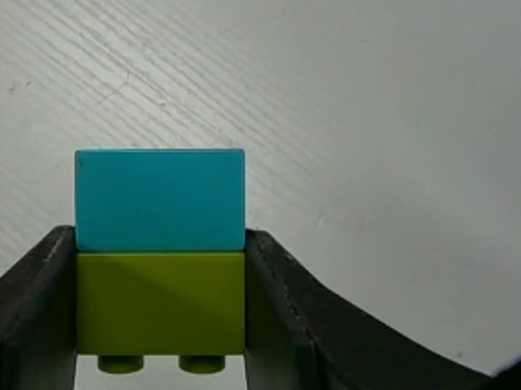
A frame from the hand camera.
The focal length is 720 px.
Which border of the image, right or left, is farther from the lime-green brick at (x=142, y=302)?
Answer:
right
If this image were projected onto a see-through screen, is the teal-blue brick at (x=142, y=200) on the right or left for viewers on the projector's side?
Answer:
left
